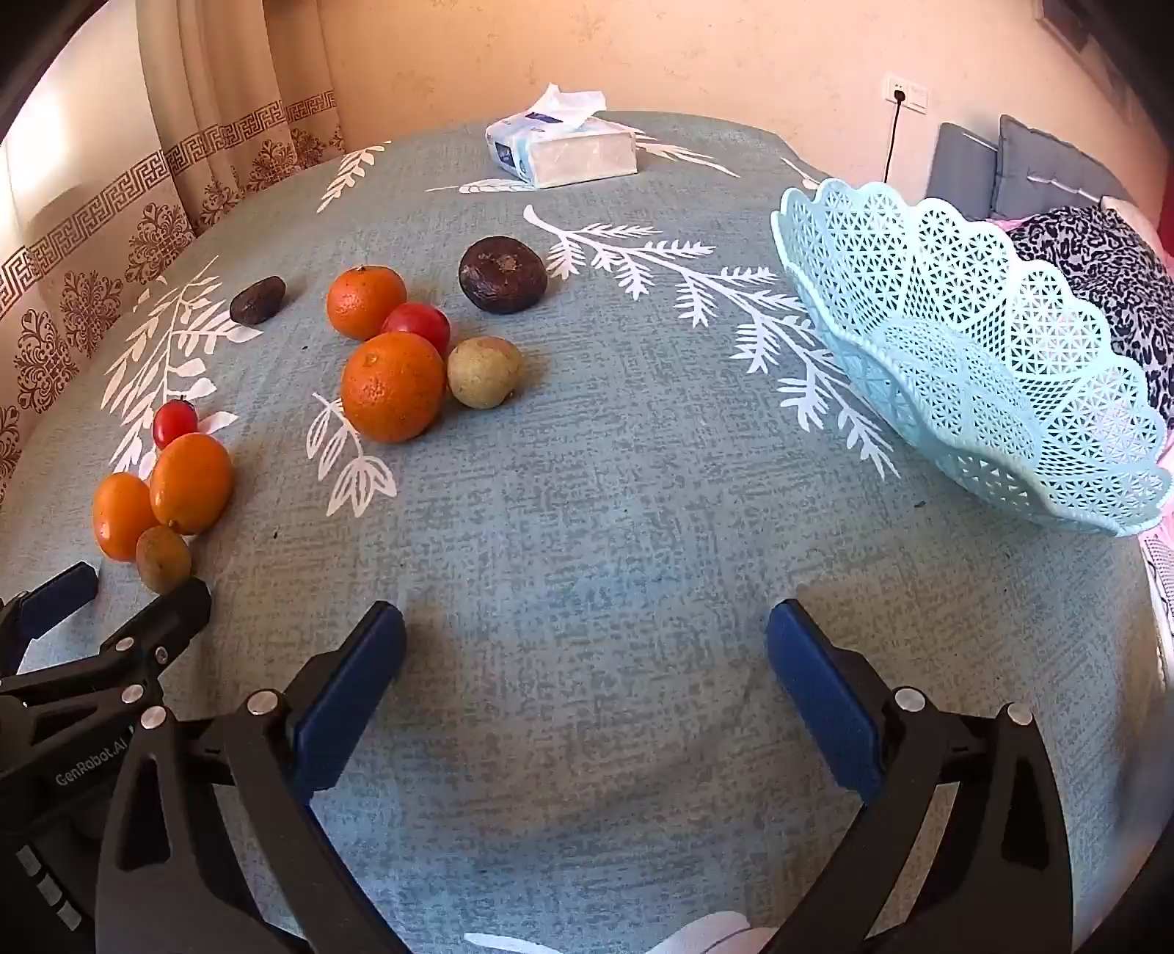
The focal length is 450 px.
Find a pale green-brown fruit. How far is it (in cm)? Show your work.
Pixel: (484, 372)
Edge pixels: (447, 373), (525, 373)
Size in the image = 525 − 447 = 78 px
Real size ≈ 2.7 cm
Distance from the camera = focal length × real size / size in the image = 450 × 2.7 / 78 = 15.6 cm
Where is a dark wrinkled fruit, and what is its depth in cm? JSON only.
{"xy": [502, 274], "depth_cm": 18.2}
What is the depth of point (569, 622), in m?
0.111
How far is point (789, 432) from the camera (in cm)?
14.6
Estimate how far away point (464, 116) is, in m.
0.792
